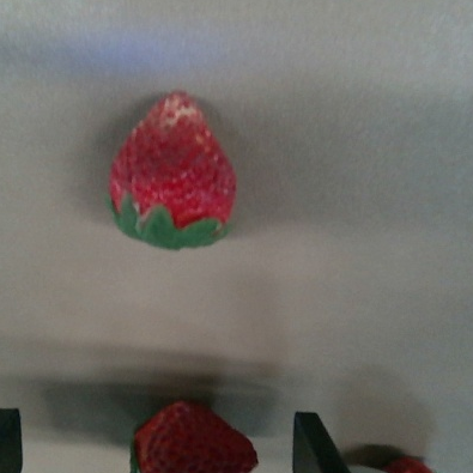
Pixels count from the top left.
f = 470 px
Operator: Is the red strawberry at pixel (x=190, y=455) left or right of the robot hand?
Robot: right
